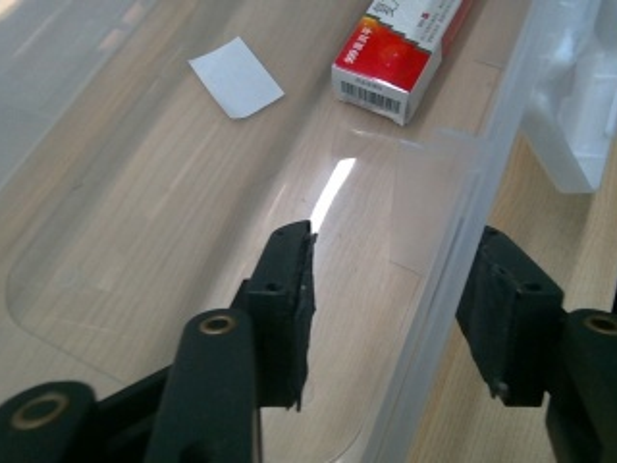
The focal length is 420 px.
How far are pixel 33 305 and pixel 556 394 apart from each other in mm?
212

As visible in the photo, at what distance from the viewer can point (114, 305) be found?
0.194 meters

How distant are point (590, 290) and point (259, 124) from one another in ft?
0.571

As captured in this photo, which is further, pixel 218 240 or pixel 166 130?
pixel 166 130

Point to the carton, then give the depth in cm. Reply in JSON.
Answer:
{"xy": [392, 53], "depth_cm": 19.1}

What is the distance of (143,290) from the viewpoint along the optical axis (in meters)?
0.195

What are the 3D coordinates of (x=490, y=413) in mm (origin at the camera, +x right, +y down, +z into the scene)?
(71, 71, 157)

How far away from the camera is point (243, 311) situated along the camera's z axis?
3.08 inches

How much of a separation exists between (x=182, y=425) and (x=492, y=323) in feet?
0.195

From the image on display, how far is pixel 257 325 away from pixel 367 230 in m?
0.120

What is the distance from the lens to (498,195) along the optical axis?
7.46 inches

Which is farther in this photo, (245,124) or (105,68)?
(105,68)

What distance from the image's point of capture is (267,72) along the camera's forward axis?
0.754ft

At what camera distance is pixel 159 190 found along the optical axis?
214 mm

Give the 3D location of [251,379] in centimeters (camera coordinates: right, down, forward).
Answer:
(-0.8, 2.1, 6.1)

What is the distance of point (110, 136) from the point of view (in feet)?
0.759

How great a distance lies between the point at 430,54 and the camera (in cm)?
19.0

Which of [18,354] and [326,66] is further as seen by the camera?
[326,66]
